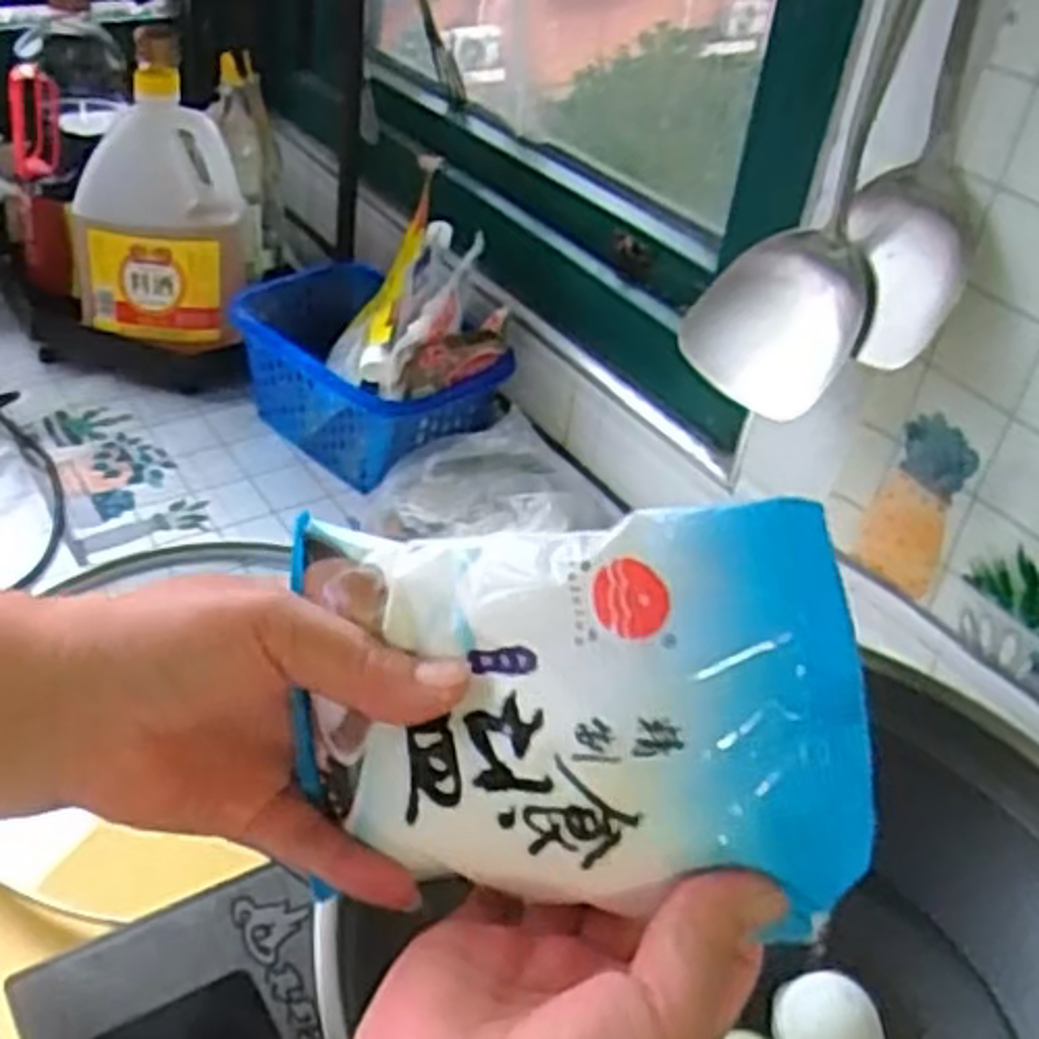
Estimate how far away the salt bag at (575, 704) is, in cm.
31.5
